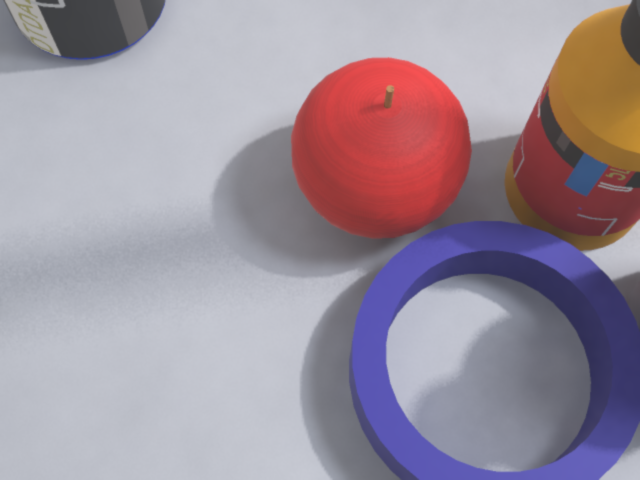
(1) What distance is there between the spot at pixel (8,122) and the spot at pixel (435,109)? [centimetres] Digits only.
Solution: 17.5
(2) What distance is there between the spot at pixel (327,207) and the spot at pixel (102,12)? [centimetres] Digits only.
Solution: 12.0
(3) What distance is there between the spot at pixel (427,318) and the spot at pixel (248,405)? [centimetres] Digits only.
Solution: 7.3
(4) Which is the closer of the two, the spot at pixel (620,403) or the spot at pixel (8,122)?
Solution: spot at pixel (620,403)
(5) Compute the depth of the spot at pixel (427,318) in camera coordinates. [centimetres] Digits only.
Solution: 31.7
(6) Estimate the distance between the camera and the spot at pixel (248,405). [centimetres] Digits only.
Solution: 30.4
